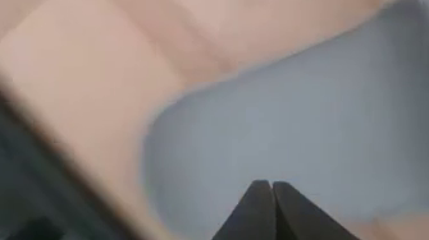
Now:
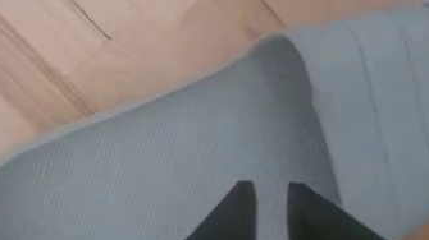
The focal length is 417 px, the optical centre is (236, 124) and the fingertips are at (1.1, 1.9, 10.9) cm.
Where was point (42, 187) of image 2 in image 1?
[198, 129]
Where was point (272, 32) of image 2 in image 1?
out of view
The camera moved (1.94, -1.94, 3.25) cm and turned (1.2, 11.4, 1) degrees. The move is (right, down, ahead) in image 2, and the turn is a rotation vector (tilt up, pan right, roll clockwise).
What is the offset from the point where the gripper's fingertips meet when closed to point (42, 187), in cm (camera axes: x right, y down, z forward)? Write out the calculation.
Match in image 1: (198, 129)
Lens distortion: small
Without the rotation = (198, 129) rotated by (-1.2, -11.4, -1) degrees = (112, 140)
Disparity in x = 112 - 42 = 70 px
Pixels from centre = 112 - 236 = -124 px
Depth = (focal length * move right - pixels from centre * move ahead) / disparity = (417 * 1.94 - (-124) * 3.25) / 70 = (808.98 - (-403)) / 70 = 1211.98 / 70 = 17.3 cm
Right of the camera = (x - centre x) * depth / focal length = (42 - 236) * 17.3 / 417 = -8.0 cm
Down from the camera = (y - centre y) * depth / focal length = (187 - 124) * 17.3 / 417 = 2.6 cm
From the fingertips = (right, down, depth) - fingertips = (-8.0, 2.6, 17.3) - (1.1, 1.9, 10.9) = (-9.1, 0.7, 6.4) cm
Between the fingers? no
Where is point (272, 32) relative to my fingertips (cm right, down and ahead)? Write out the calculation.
Match in image 1: out of view, so can't triangulate
Estimated depth ~ 20.4 cm
Right of the camera = (x - centre x) * depth / focal length = (272 - 236) * 20.4 / 417 = 1.8 cm
Down from the camera = (y - centre y) * depth / focal length = (32 - 124) * 20.4 / 417 = -4.5 cm
From the fingertips = (right, down, depth) - fingertips = (1.8, -4.5, 20.4) - (1.1, 1.9, 10.9) = (0.7, -6.4, 9.5) cm
Between the fingers? no
